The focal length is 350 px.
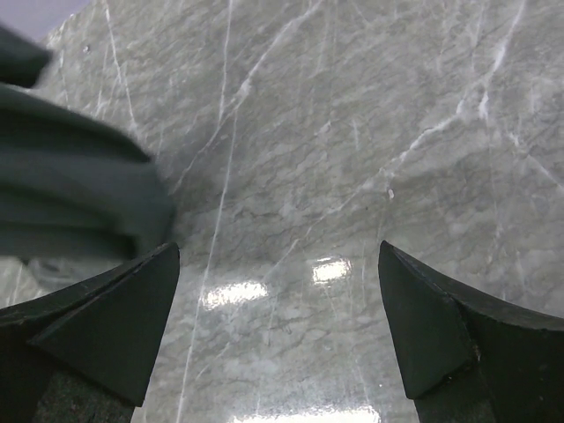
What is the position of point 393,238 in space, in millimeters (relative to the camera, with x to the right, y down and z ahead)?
(78, 21, 257)

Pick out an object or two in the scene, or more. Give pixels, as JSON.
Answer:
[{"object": "grey shirt", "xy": [71, 185]}]

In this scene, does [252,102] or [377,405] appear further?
[252,102]

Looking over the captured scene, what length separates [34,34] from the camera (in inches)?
21.59

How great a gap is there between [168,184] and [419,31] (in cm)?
27.5

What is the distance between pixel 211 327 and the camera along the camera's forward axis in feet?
0.997

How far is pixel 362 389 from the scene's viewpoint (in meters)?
0.242

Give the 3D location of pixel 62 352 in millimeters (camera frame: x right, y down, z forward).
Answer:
(-49, 31, 74)

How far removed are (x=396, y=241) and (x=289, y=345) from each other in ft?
0.380

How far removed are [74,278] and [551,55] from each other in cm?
45.7

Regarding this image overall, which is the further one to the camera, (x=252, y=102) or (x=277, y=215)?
(x=252, y=102)

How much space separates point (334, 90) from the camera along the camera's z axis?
12.06 inches

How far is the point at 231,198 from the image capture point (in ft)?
1.067

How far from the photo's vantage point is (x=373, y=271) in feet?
0.846

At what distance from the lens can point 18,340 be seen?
0.062 m

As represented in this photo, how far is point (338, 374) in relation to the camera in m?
0.251

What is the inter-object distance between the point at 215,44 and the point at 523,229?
344mm
